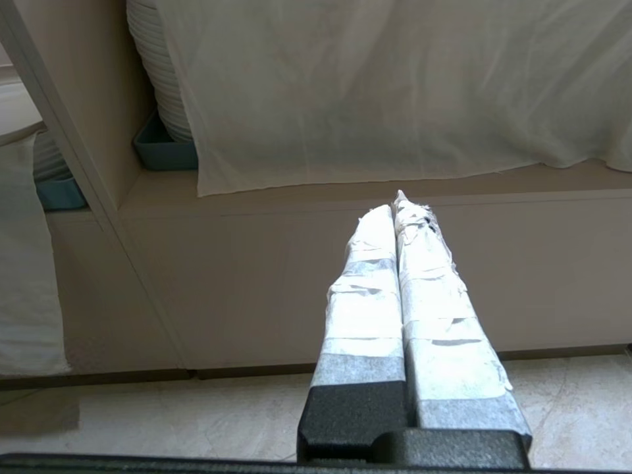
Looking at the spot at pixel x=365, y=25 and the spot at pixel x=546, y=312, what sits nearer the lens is the spot at pixel x=365, y=25.
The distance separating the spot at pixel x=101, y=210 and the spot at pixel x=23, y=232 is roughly 0.100 meters.
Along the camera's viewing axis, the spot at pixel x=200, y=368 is 0.777 meters out.
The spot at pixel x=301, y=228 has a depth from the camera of 0.546 meters.
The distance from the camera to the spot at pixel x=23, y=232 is 0.549 meters.
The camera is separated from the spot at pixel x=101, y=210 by 0.538 meters.
